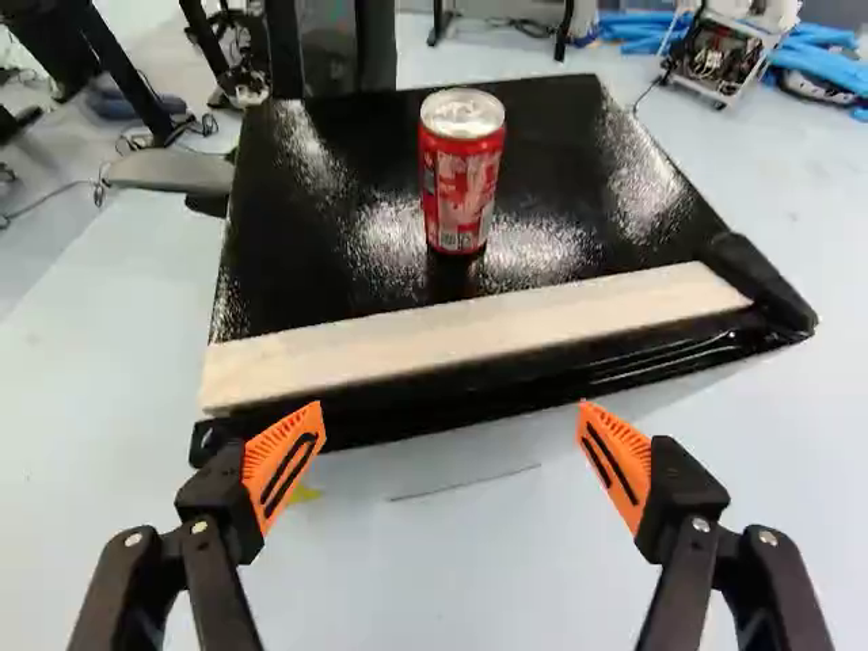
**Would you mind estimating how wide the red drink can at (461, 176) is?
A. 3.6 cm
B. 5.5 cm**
B

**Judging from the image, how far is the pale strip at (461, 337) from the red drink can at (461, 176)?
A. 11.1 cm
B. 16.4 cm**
A

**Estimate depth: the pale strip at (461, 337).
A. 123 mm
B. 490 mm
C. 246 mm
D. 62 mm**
C

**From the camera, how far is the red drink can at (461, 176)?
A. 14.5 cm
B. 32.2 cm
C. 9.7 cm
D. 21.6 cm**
D

